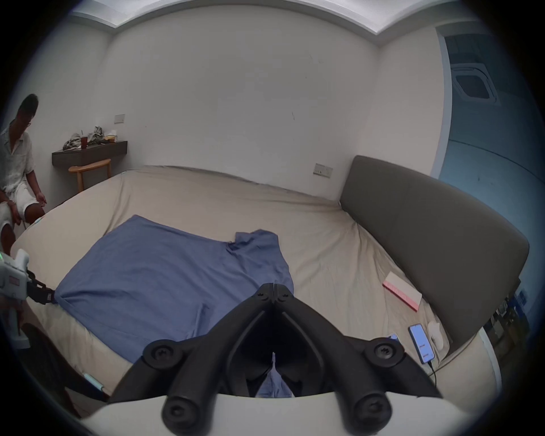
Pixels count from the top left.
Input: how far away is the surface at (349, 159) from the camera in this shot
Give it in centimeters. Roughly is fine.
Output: 136 cm
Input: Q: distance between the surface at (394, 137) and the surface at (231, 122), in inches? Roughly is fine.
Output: 51 in
